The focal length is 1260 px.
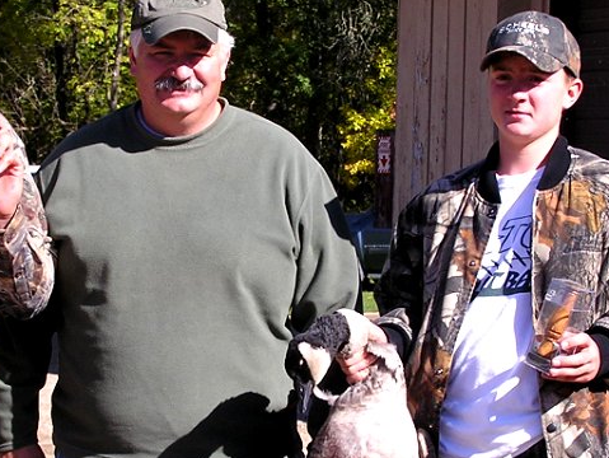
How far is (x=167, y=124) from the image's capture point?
3.39m

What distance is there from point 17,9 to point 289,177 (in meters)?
22.0

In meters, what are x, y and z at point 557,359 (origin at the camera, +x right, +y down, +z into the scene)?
(0.63, 0.33, 3.20)

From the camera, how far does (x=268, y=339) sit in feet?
11.1

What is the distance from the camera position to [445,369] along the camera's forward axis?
3.37 meters

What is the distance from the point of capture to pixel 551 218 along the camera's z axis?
11.1 feet

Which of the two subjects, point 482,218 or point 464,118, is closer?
point 482,218

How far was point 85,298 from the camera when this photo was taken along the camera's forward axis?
3.37m

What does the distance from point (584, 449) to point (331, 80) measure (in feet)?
73.4

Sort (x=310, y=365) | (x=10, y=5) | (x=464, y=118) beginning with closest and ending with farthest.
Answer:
(x=310, y=365) < (x=464, y=118) < (x=10, y=5)

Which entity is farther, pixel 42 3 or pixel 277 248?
pixel 42 3

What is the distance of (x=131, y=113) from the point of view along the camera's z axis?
3.52 meters

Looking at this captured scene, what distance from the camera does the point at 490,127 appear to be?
9.37m

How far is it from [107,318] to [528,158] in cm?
122

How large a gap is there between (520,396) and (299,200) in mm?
777

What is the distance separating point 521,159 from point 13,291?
1.41 meters

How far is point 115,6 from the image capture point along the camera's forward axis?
26.5 meters

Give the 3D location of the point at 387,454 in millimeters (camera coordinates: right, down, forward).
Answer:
(205, 558, 3117)

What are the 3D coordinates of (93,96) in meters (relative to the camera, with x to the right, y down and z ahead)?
(-4.51, -2.83, 27.00)

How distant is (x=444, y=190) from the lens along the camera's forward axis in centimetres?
357

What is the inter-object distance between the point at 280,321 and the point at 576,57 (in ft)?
3.48

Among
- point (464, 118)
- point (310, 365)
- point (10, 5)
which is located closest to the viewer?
point (310, 365)
